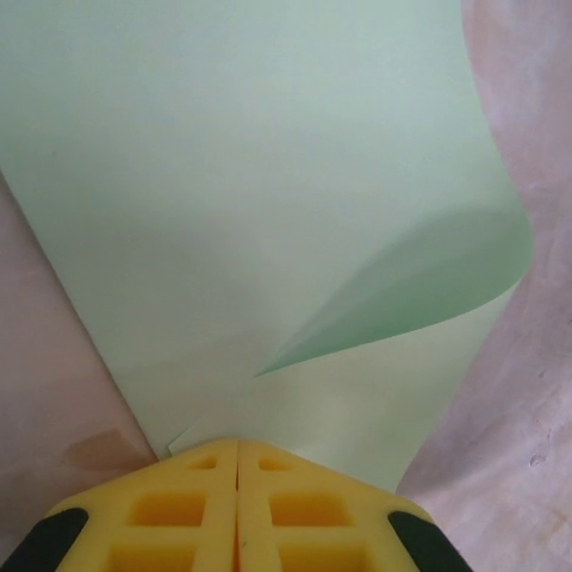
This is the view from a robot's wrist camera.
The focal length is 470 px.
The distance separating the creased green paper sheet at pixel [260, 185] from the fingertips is 5.4 centimetres.
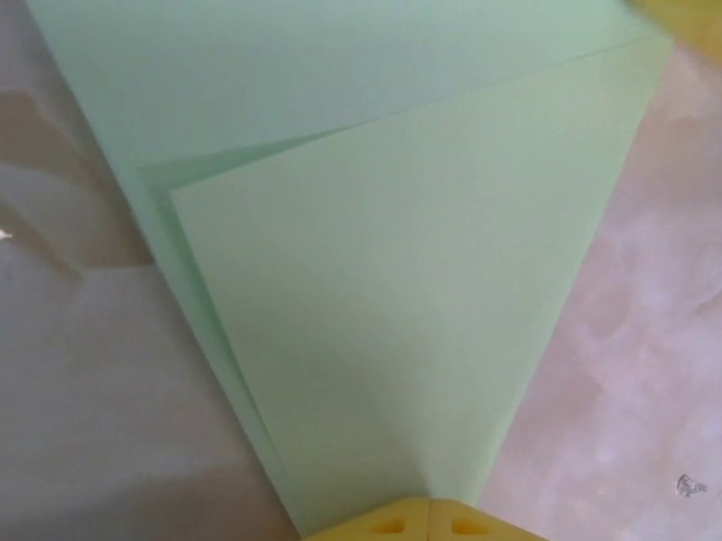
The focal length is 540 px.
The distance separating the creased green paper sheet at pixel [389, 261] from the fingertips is 4.7 centimetres.
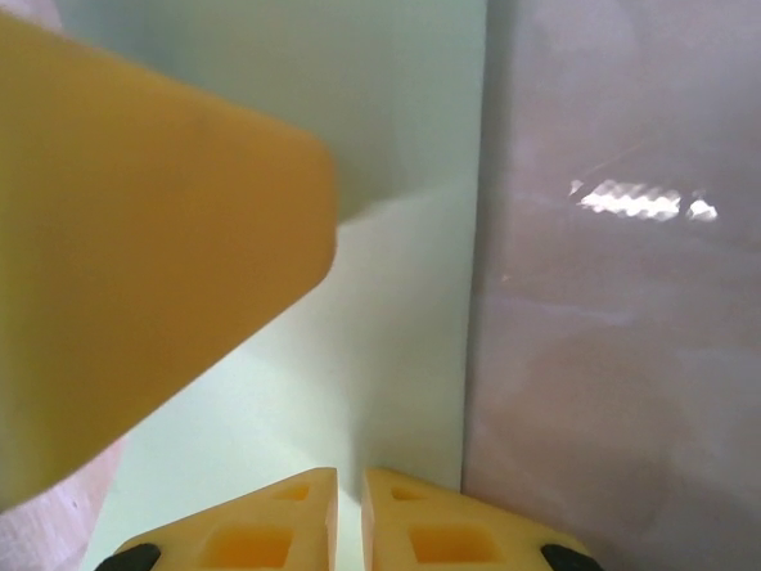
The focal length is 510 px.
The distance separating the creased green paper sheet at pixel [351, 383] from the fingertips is 2.0 centimetres.
